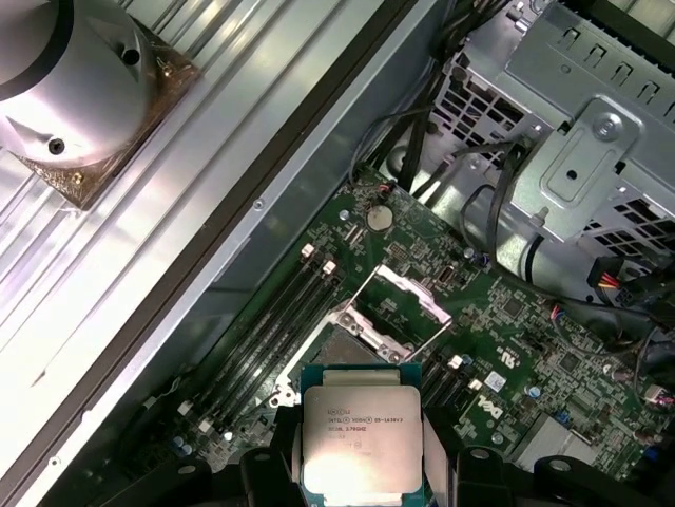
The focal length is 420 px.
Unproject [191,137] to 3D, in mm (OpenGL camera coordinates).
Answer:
(-128, 105, -363)

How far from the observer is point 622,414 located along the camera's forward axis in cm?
30.9

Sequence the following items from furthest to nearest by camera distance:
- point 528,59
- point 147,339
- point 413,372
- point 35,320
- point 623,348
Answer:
point 35,320, point 623,348, point 528,59, point 147,339, point 413,372

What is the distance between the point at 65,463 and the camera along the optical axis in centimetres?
17.4

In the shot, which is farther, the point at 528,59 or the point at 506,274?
the point at 506,274

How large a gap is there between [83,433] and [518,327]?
28.5 cm

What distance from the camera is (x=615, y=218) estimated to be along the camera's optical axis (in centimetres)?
28.5

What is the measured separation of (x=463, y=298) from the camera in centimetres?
32.1

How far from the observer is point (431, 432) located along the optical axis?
5.07 inches

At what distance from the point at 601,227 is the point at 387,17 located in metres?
0.23

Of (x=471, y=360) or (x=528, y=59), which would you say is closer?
(x=528, y=59)

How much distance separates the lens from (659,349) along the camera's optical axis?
30.3cm

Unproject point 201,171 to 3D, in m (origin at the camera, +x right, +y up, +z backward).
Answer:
(-0.117, 0.075, -0.361)

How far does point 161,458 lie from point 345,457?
0.24 m

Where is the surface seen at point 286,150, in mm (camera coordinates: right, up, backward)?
(-22, 47, -181)

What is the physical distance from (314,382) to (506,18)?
245 millimetres

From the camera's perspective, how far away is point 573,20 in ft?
0.83

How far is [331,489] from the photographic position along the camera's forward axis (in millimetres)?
144

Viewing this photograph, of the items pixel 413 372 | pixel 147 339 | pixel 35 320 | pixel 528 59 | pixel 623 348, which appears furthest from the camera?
pixel 35 320

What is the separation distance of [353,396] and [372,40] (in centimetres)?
15.0

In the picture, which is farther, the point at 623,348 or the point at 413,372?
the point at 623,348

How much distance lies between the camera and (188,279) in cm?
17.8

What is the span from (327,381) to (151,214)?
0.28 metres
